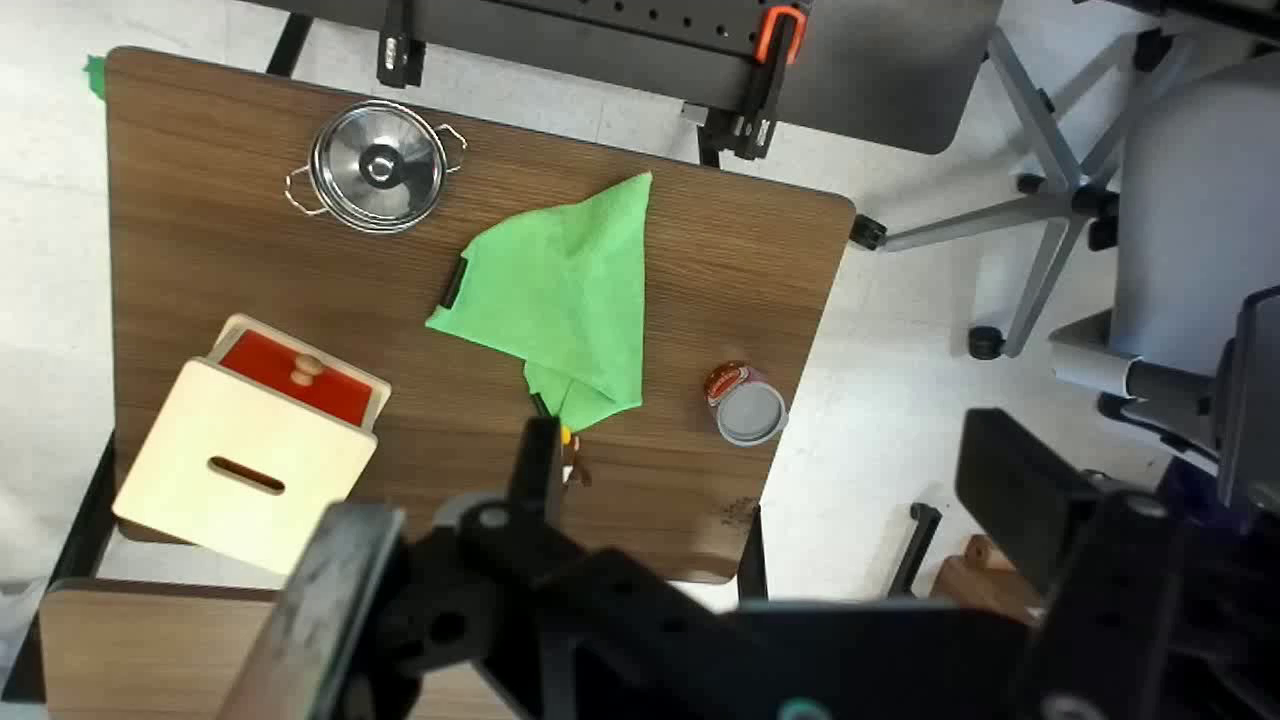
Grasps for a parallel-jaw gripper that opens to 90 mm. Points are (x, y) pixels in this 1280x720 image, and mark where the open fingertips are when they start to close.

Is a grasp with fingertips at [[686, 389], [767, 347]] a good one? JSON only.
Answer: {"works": false, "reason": "slips"}

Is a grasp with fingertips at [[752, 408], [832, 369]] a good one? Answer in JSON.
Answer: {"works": false, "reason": "finger_hits_object"}

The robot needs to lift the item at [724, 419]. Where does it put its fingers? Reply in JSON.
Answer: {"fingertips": [[703, 419], [781, 377]]}

